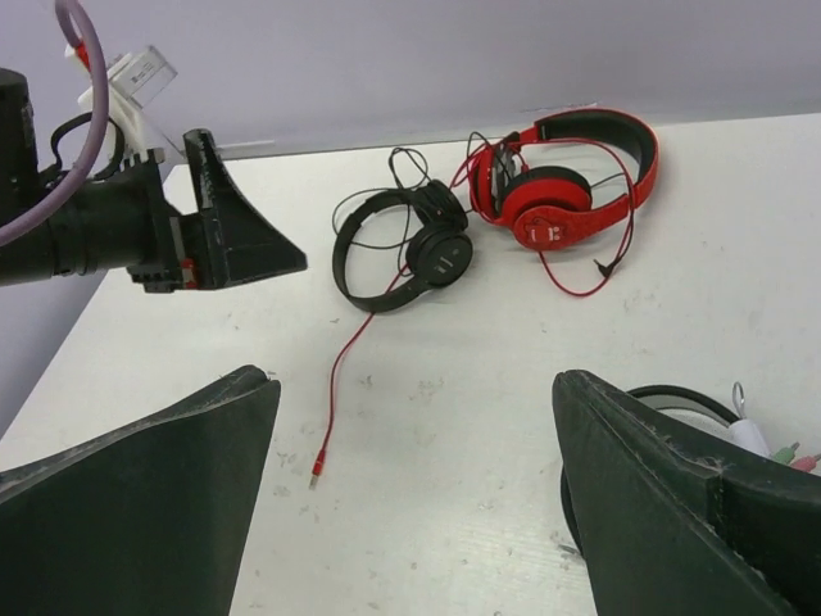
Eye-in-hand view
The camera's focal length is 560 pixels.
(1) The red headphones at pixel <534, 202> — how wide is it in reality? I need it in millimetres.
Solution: 195 millimeters
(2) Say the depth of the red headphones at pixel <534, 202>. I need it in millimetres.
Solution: 531 millimeters
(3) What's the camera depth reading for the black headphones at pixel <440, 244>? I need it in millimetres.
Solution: 563 millimeters
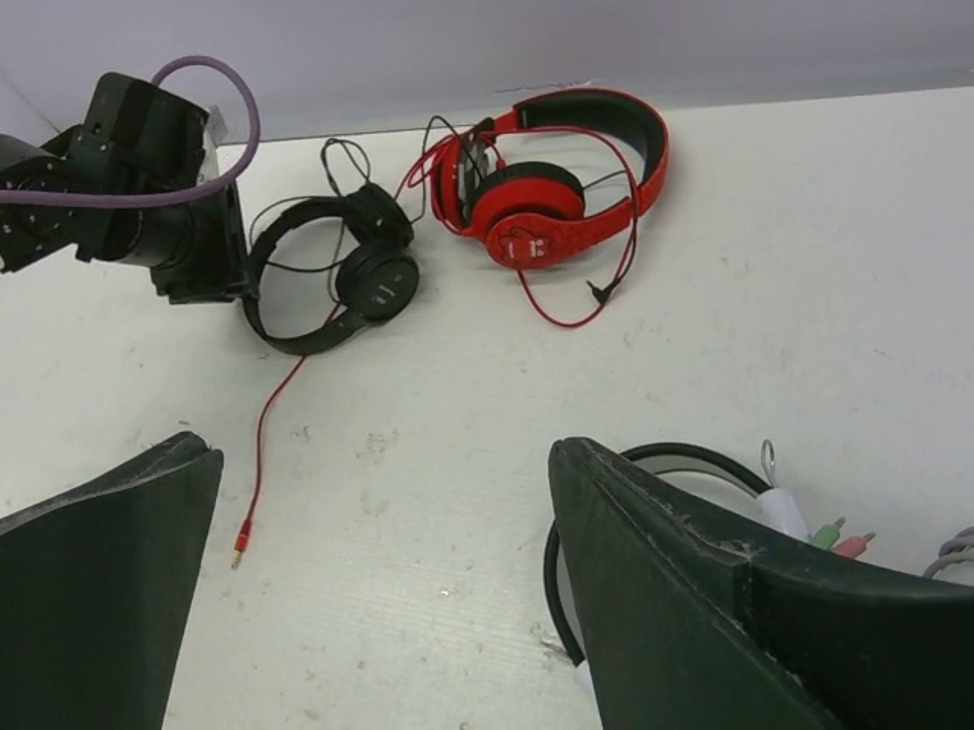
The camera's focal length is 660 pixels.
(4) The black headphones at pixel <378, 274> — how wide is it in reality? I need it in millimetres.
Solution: 172 millimeters
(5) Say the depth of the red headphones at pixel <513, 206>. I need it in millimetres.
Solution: 495 millimeters
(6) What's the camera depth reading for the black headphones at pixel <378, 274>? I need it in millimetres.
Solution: 536 millimeters
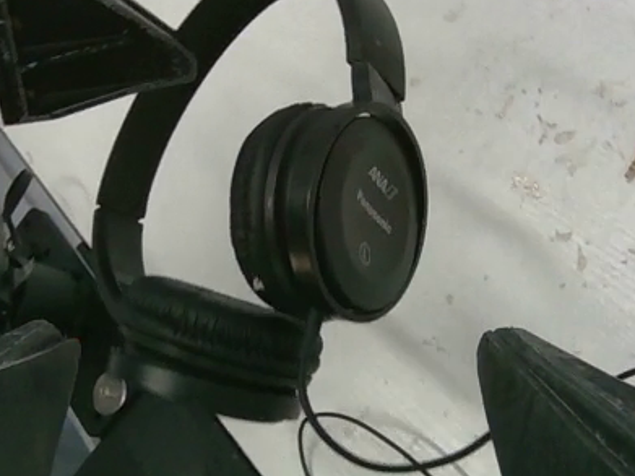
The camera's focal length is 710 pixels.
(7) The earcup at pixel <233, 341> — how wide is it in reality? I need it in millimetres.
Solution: 27 millimeters
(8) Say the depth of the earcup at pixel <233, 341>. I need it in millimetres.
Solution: 216 millimeters
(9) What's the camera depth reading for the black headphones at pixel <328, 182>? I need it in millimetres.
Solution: 199 millimeters
